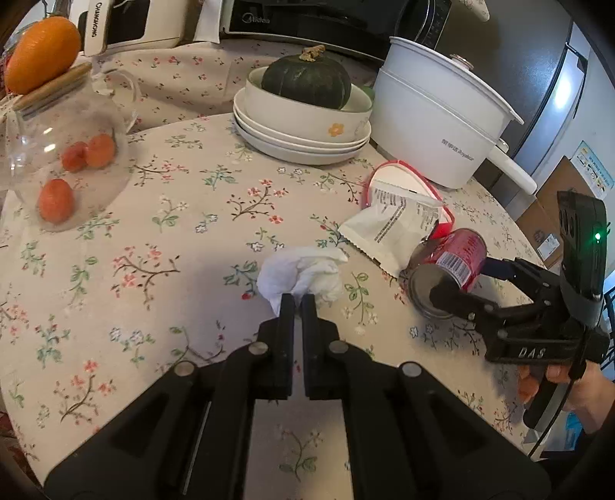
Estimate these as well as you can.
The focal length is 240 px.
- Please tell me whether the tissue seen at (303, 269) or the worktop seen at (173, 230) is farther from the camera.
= worktop
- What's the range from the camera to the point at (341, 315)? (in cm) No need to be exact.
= 16
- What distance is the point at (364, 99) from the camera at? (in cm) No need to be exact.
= 24
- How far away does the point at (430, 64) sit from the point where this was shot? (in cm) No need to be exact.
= 19
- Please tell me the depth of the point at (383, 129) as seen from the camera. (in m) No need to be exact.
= 0.29
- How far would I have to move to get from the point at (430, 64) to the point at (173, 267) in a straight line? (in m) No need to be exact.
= 0.34
